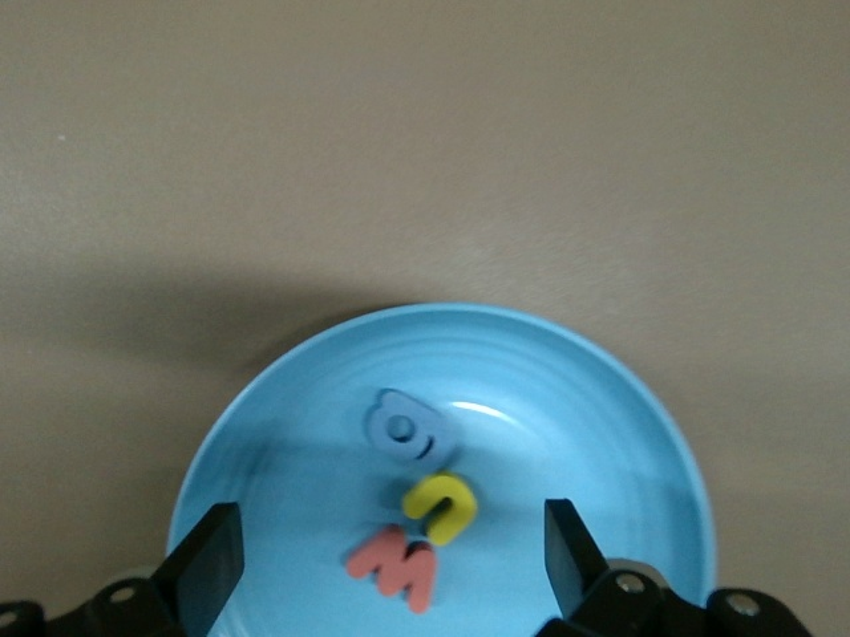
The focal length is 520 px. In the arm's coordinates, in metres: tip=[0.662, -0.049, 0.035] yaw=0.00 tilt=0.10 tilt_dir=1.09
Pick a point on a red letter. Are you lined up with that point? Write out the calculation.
Red letter: at (395, 564)
Spot straight below the gripper: (394, 472)
Error right in the picture ≈ -0.001 m
Error up in the picture ≈ -0.034 m
Picture right, in the arm's axes = (cos(yaw), sin(yaw)) = (cos(0.00), sin(0.00)) = (1.000, 0.000)
Picture up, in the arm's axes = (-sin(yaw), cos(yaw)) = (0.000, 1.000)
Move = error right × picture right + error up × picture up = -0.001 × (1.000, 0.000) + (-0.034) × (0.000, 1.000) = (-0.001, -0.034) m
Target = tip + move = (0.662, -0.049) + (-0.001, -0.034) = (0.661, -0.083) m
Length of the move = √((-0.001)² + (-0.034)²) = 0.034 m
Lined up (within 0.02 m)? 0.034 ≥ 0.02, so no
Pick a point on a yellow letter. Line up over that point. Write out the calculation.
Yellow letter: at (441, 510)
Spot straight below the gripper: (394, 472)
Error right in the picture ≈ 0.018 m
Error up in the picture ≈ -0.015 m
Picture right, in the arm's axes = (cos(yaw), sin(yaw)) = (cos(0.00), sin(0.00)) = (1.000, 0.000)
Picture up, in the arm's axes = (-sin(yaw), cos(yaw)) = (0.000, 1.000)
Move = error right × picture right + error up × picture up = 0.018 × (1.000, 0.000) + (-0.015) × (0.000, 1.000) = (0.018, -0.015) m
Target = tip + move = (0.662, -0.049) + (0.018, -0.015) = (0.680, -0.064) m
Length of the move = √(0.018² + (-0.015)²) = 0.023 m
Lined up to begin with (within 0.02 m)? 0.023 ≥ 0.02, so no
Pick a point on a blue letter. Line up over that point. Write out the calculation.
Blue letter: at (405, 430)
Spot straight below the gripper: (394, 472)
Error right in the picture ≈ 0.004 m
Error up in the picture ≈ 0.016 m
Picture right, in the arm's axes = (cos(yaw), sin(yaw)) = (cos(0.00), sin(0.00)) = (1.000, 0.000)
Picture up, in the arm's axes = (-sin(yaw), cos(yaw)) = (0.000, 1.000)
Move = error right × picture right + error up × picture up = 0.004 × (1.000, 0.000) + 0.016 × (0.000, 1.000) = (0.004, 0.016) m
Target = tip + move = (0.662, -0.049) + (0.004, 0.016) = (0.666, -0.033) m
Length of the move = √(0.004² + 0.016²) = 0.016 m
Lined up to begin with (within 0.02 m)? 0.016 < 0.02, so yes
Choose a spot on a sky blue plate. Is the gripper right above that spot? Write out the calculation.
Sky blue plate: at (598, 439)
Spot straight below the gripper: (394, 472)
Error right in the picture ≈ 0.078 m
Error up in the picture ≈ 0.012 m
Picture right, in the arm's axes = (cos(yaw), sin(yaw)) = (cos(0.00), sin(0.00)) = (1.000, 0.000)
Picture up, in the arm's axes = (-sin(yaw), cos(yaw)) = (0.000, 1.000)
Move = error right × picture right + error up × picture up = 0.078 × (1.000, 0.000) + 0.012 × (0.000, 1.000) = (0.078, 0.012) m
Target = tip + move = (0.662, -0.049) + (0.078, 0.012) = (0.740, -0.037) m
Length of the move = √(0.078² + 0.012²) = 0.079 m
Lined up (within 0.02 m)? 0.079 ≥ 0.02, so no
